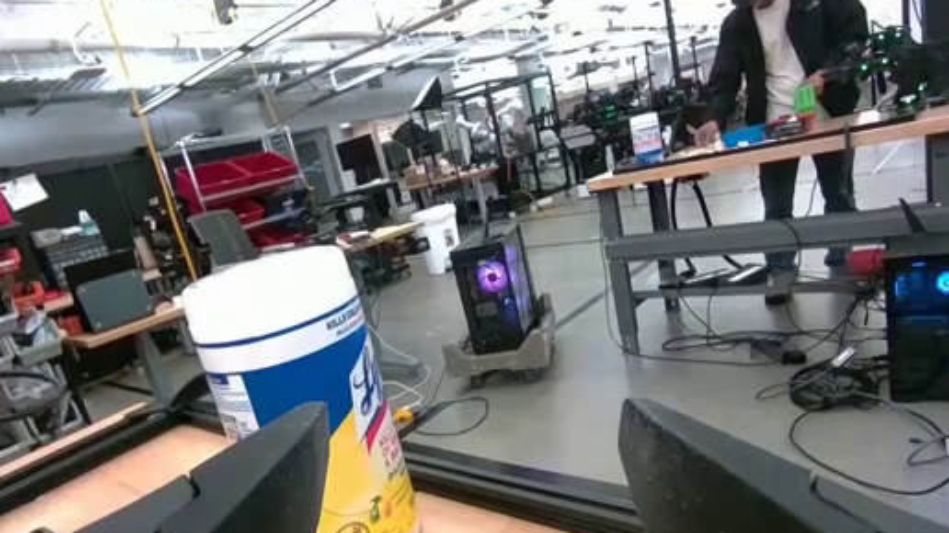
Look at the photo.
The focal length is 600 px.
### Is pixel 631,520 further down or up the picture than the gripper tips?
Down.

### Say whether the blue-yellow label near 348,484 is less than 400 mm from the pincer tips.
Yes.

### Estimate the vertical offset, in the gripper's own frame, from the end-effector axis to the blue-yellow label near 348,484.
Down: 173 mm.

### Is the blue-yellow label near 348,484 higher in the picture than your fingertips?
No.

